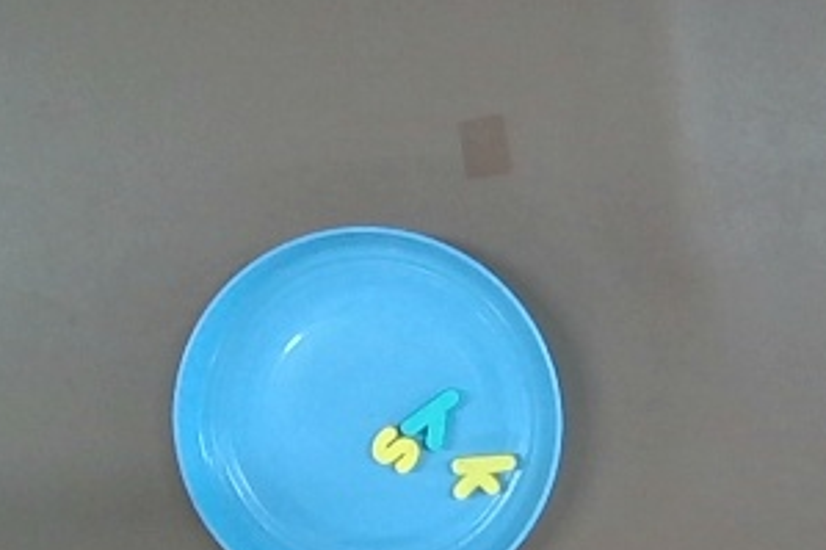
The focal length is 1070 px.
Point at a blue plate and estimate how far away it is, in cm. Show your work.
Pixel: (343, 327)
Opposite edges: (175, 420), (562, 420)
Apparent span = 562 − 175 = 387 px
Actual span ≈ 19.6 cm
Depth = focal length × actual span ÷ apparent span = 1070 × 19.6 ÷ 387 = 54.2 cm
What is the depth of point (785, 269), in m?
0.55
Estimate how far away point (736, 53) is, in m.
0.54
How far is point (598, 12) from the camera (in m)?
0.54
